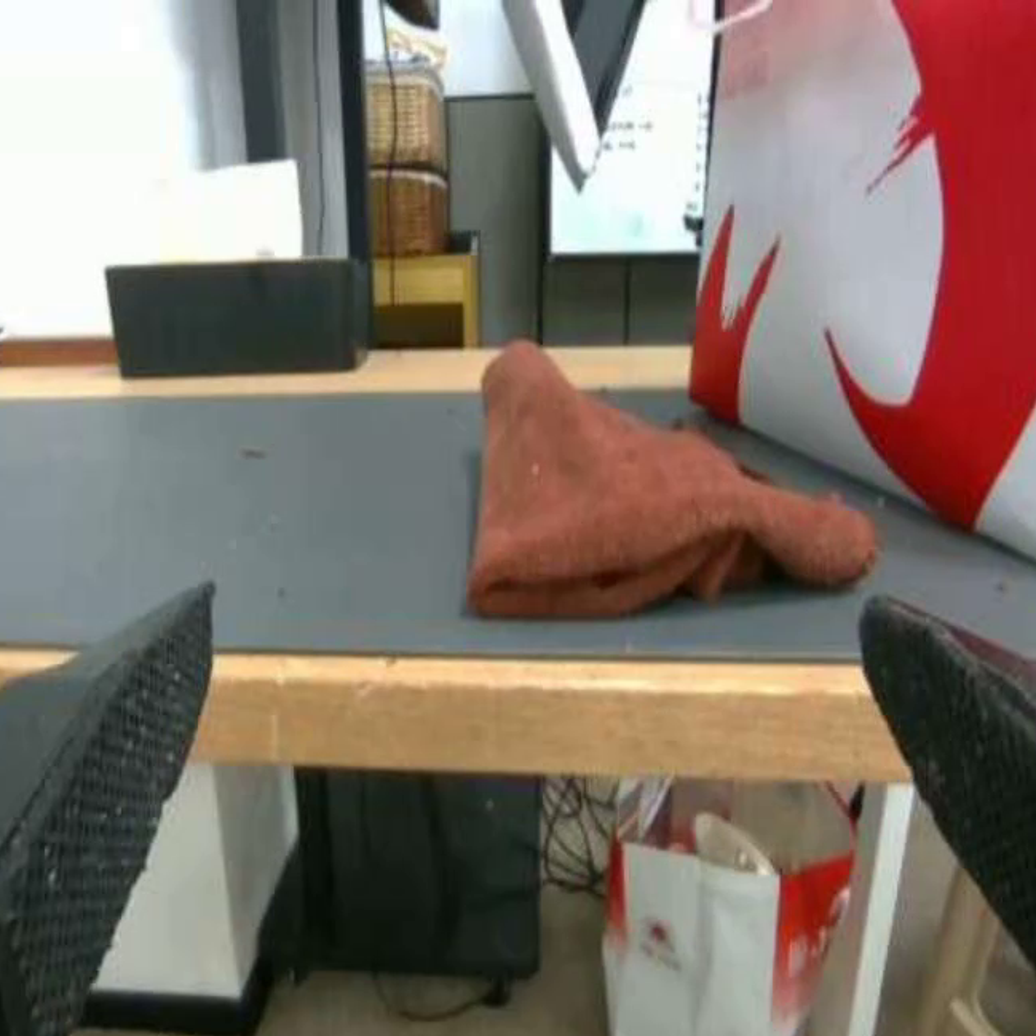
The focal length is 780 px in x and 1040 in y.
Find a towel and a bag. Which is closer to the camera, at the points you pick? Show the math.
Towel: pixel (612, 513), depth ≈ 24.7 cm
Bag: pixel (730, 875), depth ≈ 98.1 cm
Depths: 24.7 < 98.1
Answer: towel
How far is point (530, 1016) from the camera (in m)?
1.193
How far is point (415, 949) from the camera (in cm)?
123.0
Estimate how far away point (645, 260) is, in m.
2.710
